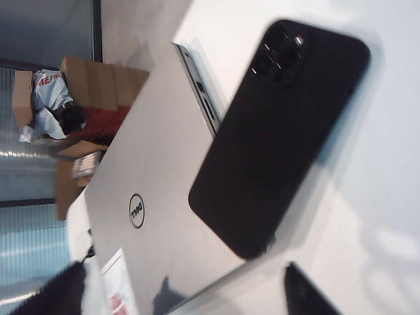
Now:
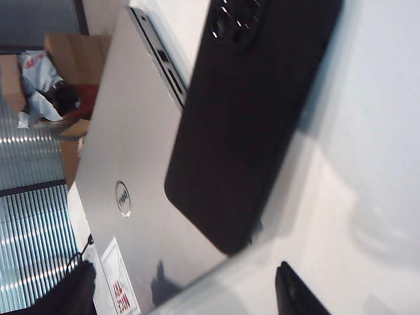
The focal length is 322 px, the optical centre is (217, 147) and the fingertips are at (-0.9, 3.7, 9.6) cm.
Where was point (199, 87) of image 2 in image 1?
[234, 116]
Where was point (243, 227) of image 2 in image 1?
[262, 234]
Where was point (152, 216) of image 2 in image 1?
[167, 227]
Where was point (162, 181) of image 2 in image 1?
[186, 193]
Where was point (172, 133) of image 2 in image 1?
[200, 153]
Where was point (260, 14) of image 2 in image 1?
[299, 64]
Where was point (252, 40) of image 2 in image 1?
[290, 83]
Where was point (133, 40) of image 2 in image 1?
[176, 71]
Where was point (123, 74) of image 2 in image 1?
[159, 97]
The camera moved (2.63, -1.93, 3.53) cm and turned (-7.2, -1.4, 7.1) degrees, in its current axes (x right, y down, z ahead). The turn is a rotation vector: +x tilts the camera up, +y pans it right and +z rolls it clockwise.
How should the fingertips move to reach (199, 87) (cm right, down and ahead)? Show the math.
In image 1: (234, 116)
Lens distortion: small
Without the rotation = (234, 116) rotated by (7.2, 1.4, -7.1) degrees = (236, 72)
Disparity in x = 236 − 199 = 37 px
Pixels from centre = 236 − 217 = 19 px
Depth = (focal length × move right − pixels from centre × move ahead) / disparity = (322 × 2.63 − 19 × 3.53) / 37 = (846.86 − 67.07) / 37 = 779.79 / 37 = 21.1 cm
Right of the camera = (x − centre x) × depth / focal length = (199 − 217) × 21.1 / 322 = -1.2 cm
Down from the camera = (y − centre y) × depth / focal length = (87 − 147) × 21.1 / 322 = -3.9 cm
From the fingertips = (right, down, depth) − fingertips = (-1.2, -3.9, 21.1) − (-0.9, 3.7, 9.6) = (-0.3, -7.6, 11.5) cm
Is that point where the fingertips would close? no
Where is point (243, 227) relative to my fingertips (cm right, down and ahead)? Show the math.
In image 1: (262, 234)
Lens distortion: small
Without the rotation = (262, 234) rotated by (7.2, 1.4, -7.1) degrees = (277, 186)
Disparity in y = 186 − 227 = -41 px
Pixels from centre = 186 − 147 = 39 px
Depth = (focal length × move down − pixels from centre × move ahead) / disparity = (322 × (-1.93) − 39 × 3.53) / (-41) = (-621.46 − 137.67) / (-41) = -759.13 / (-41) = 18.5 cm
Right of the camera = (x − centre x) × depth / focal length = (243 − 217) × 18.5 / 322 = 1.5 cm
Down from the camera = (y − centre y) × depth / focal length = (227 − 147) × 18.5 / 322 = 4.6 cm
From the fingertips = (right, down, depth) − fingertips = (1.5, 4.6, 18.5) − (-0.9, 3.7, 9.6) = (2.4, 0.9, 8.9) cm
Is that point where the fingertips would close? no
